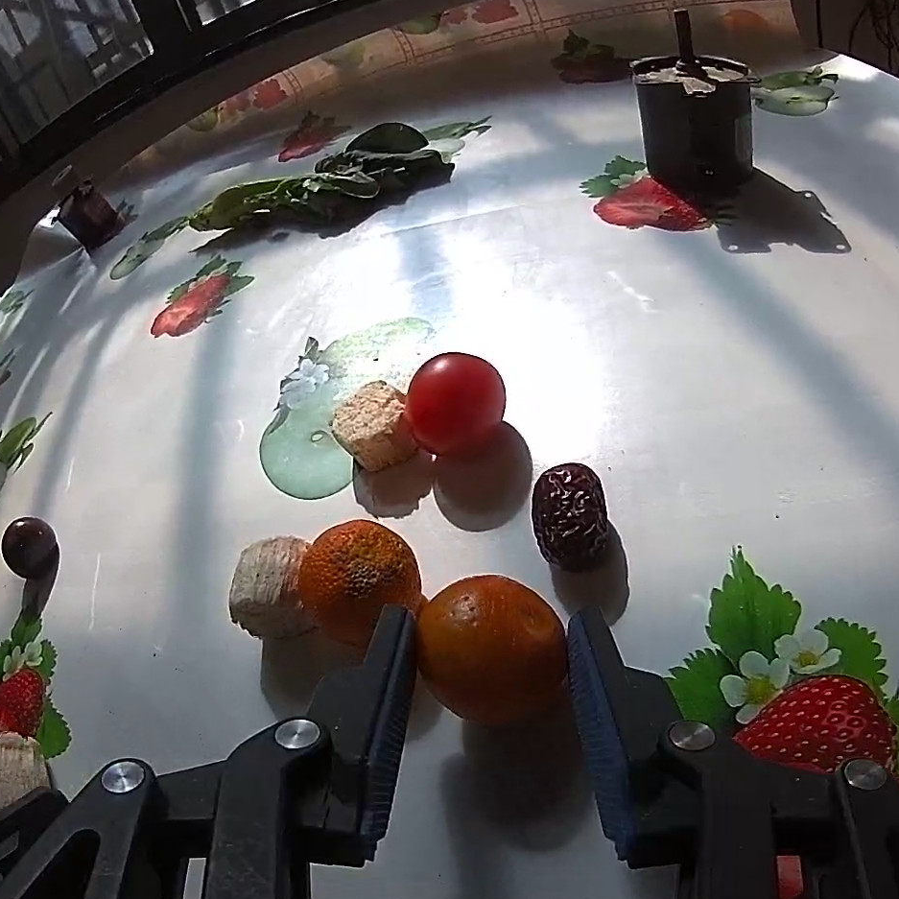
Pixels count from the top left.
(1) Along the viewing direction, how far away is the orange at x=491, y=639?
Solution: About 11.1 centimeters
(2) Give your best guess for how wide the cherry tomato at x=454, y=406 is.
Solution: About 2.9 centimeters
